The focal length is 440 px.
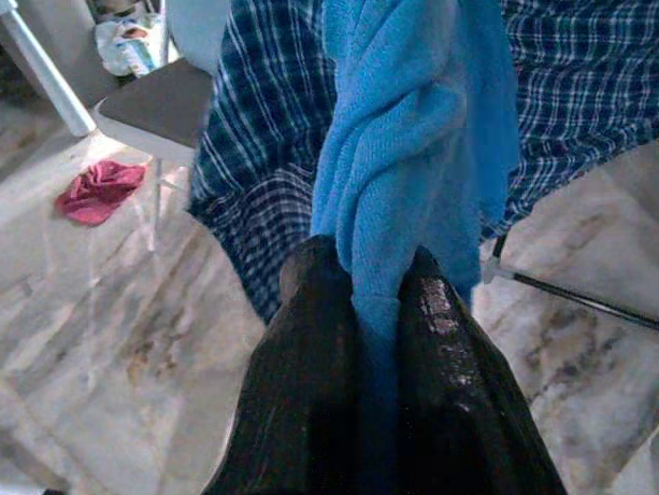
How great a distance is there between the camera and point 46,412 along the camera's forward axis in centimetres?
85.0

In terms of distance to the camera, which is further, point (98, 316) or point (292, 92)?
point (98, 316)

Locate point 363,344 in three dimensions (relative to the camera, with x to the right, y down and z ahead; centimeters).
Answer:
(0.5, 1.5, 6.6)

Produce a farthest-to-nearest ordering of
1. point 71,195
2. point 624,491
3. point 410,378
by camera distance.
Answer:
1. point 71,195
2. point 624,491
3. point 410,378

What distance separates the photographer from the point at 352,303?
0.068 m

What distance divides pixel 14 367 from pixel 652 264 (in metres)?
1.367

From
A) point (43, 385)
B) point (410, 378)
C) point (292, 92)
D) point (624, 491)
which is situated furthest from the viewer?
point (43, 385)

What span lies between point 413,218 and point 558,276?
987 mm

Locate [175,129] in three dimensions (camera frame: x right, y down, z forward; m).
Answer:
(-0.255, -0.196, 0.725)

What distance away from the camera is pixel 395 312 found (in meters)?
0.068

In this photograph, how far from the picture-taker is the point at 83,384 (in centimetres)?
88.0

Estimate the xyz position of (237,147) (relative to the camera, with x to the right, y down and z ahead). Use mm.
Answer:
(-50, -54, 237)

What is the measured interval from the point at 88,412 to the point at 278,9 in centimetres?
88.5

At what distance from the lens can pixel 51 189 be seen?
4.274 ft

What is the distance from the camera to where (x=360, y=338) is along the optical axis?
0.066 m

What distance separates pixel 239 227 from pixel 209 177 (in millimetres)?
39

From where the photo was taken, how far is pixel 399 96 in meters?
0.073

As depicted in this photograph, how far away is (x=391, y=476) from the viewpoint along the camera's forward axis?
0.213 ft

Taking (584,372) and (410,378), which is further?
(584,372)

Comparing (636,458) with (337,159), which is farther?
(636,458)

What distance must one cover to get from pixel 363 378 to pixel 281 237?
211 millimetres

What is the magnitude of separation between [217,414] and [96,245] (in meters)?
0.595

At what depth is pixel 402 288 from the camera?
0.071 m
